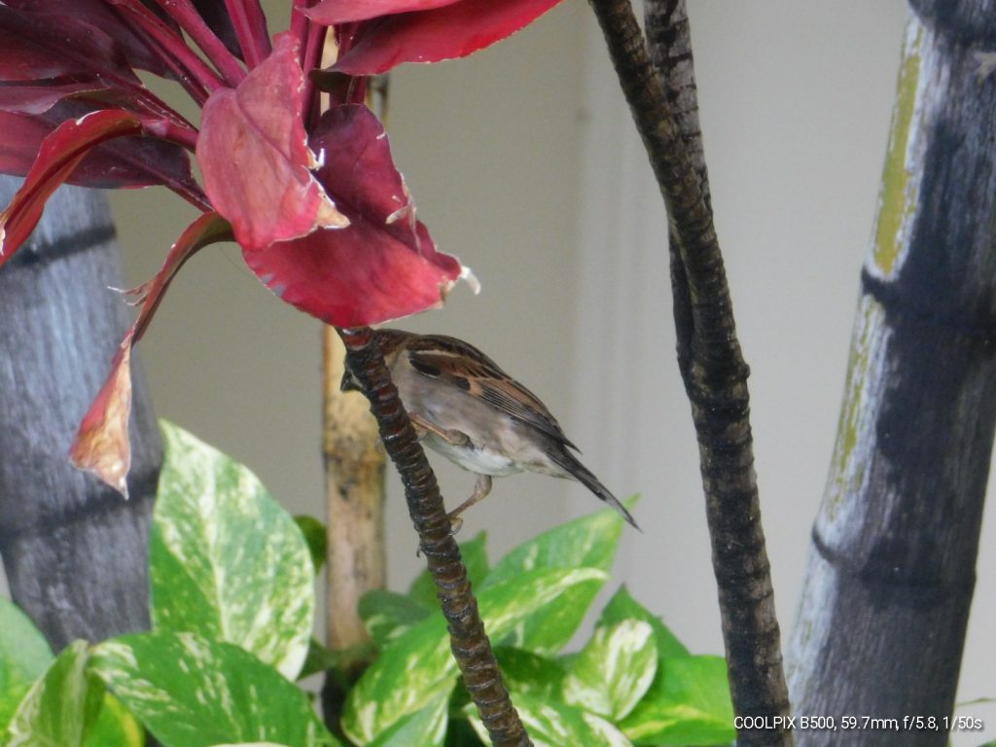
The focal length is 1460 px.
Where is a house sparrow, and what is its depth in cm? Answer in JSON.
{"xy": [476, 413], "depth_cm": 58.2}
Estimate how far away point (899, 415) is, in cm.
61.8
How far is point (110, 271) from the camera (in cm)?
79.7
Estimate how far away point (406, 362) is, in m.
0.602
